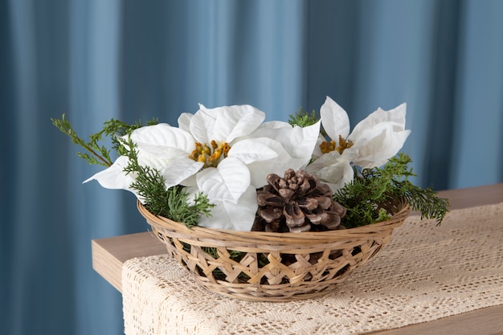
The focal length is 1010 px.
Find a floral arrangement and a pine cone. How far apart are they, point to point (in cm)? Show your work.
Floral arrangement: pixel (261, 168), depth ≈ 103.2 cm
Pine cone: pixel (296, 204), depth ≈ 99.7 cm
Gap across the image ≈ 5.0 cm
Depth gap = 103.2 - 99.7 = 3.5 cm
Straight-line distance = √(gap across the image² + depth gap²) = √(5.0² + 3.5²) = 6.1 cm
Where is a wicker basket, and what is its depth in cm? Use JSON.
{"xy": [272, 257], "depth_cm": 99.7}
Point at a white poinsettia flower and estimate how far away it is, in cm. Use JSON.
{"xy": [219, 157], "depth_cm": 105.0}
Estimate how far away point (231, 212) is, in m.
1.000
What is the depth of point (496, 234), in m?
1.375
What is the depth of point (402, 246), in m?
1.305
